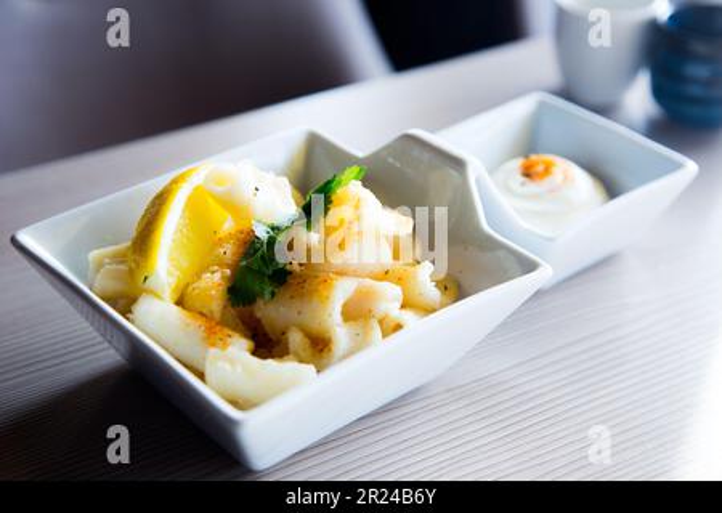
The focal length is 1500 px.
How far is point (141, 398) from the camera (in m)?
0.582
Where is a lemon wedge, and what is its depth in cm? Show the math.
Location: (175, 236)
Edge pixels: (150, 292), (206, 167)
Span in pixels = √((206 - 150)² + (292 - 167)²) = 137 px
Actual span ≈ 5.2 cm
Distance from the camera = focal length · actual span / span in pixels = 1500 · 5.2 / 137 = 56.9 cm
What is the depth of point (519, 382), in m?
0.592
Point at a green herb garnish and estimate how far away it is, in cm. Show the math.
Location: (265, 242)
Edge pixels: (231, 303), (353, 165)
Span in pixels = √((353 - 231)² + (303 - 165)²) = 184 px
Actual span ≈ 6.8 cm
Distance from the camera = focal length · actual span / span in pixels = 1500 · 6.8 / 184 = 55.4 cm
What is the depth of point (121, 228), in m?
0.614
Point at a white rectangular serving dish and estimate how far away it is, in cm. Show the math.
Location: (355, 374)
Edge pixels: (81, 311), (547, 268)
Span in pixels = √((547 - 81)² + (311 - 268)²) = 468 px
Actual span ≈ 17.5 cm
Distance from the camera = focal length · actual span / span in pixels = 1500 · 17.5 / 468 = 56.1 cm
